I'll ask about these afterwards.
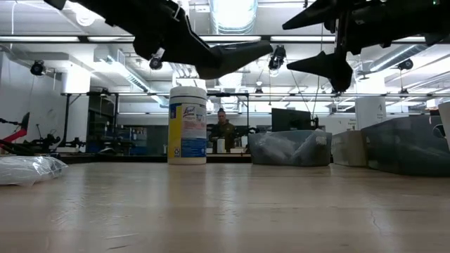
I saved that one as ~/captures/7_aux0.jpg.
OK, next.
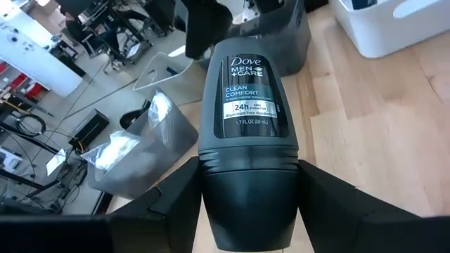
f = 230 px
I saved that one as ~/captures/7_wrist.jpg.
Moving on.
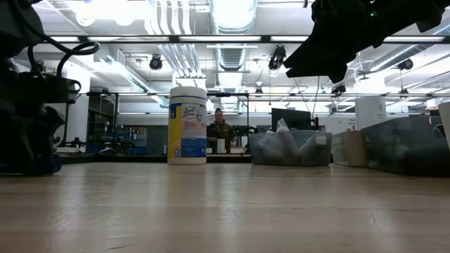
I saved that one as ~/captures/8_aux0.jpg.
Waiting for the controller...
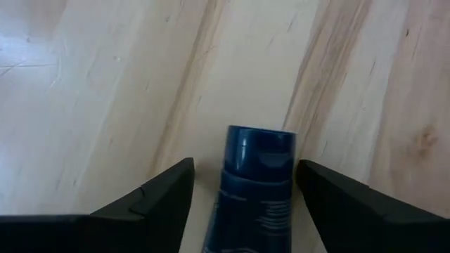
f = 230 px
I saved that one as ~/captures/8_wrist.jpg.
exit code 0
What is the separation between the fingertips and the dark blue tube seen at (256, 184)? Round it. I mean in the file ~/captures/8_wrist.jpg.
About 2cm.

